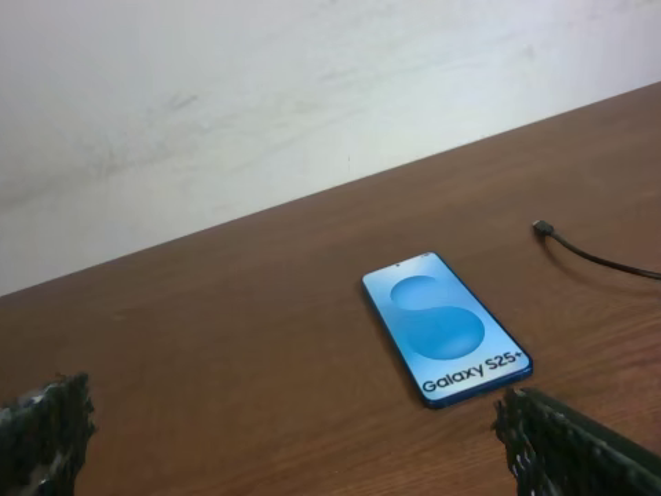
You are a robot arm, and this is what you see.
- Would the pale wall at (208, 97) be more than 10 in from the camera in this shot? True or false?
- true
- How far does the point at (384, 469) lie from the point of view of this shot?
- 10.4 in
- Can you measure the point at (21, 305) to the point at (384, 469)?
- 21.4 in
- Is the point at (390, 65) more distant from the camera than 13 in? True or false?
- true
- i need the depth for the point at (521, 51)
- 23.6 in
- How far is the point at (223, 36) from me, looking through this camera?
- 20.4 in
